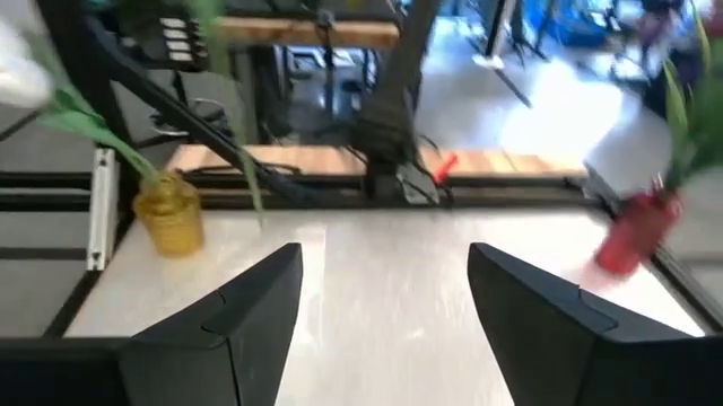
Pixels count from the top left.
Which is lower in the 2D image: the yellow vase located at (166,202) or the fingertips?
the fingertips
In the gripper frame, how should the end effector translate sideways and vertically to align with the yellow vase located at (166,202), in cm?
23.8 centimetres to the left; 9.7 centimetres down
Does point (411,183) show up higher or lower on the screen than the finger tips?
higher
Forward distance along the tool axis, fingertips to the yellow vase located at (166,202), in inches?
approx. 12.0 inches
